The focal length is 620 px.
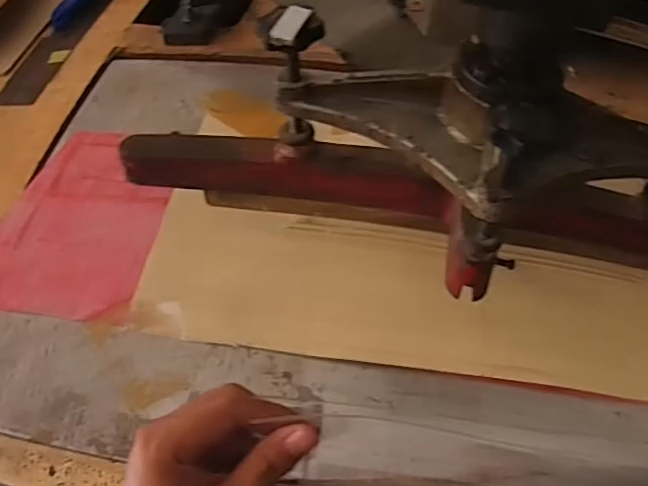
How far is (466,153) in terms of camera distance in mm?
330

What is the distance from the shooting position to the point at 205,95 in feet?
1.887

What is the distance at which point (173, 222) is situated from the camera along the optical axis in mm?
484

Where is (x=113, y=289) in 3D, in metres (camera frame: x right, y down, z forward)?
(-0.159, 0.030, 0.447)

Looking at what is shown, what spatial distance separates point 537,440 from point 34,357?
1.184ft

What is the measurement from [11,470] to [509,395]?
0.349 meters

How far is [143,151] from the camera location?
41.4 cm

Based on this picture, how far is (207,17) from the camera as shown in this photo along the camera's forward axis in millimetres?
626

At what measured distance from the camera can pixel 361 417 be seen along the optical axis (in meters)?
0.382

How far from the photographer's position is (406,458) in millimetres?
366

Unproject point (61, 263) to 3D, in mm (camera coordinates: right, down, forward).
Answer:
(-212, 8, 466)

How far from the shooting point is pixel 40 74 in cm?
61.8

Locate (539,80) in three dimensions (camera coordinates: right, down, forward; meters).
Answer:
(0.107, -0.087, 0.298)

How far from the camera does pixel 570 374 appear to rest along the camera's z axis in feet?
1.300
